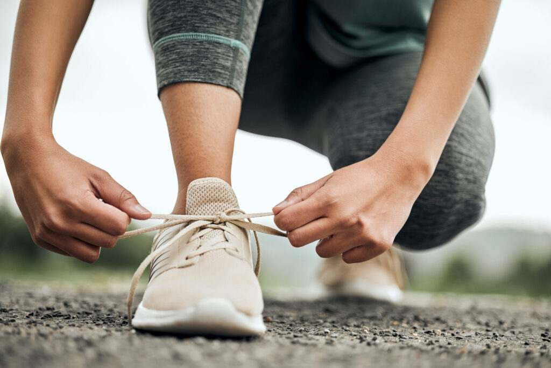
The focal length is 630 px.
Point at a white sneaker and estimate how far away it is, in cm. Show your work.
Pixel: (203, 271)
Endpoints: (192, 333), (217, 179)
Span in pixels = √((217 - 192)² + (333 - 179)²) = 156 px
Actual span ≈ 12.7 cm
Distance = focal length × actual span / span in pixels = 630 × 12.7 / 156 = 51.3 cm
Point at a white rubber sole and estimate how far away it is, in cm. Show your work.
Pixel: (200, 320)
Endpoints: (132, 319), (263, 322)
Span in pixels = √((263 - 132)² + (322 - 319)²) = 131 px
Actual span ≈ 9.9 cm
Distance = focal length × actual span / span in pixels = 630 × 9.9 / 131 = 47.6 cm
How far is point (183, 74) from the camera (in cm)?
59.7
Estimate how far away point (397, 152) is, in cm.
56.4
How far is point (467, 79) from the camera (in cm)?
60.2
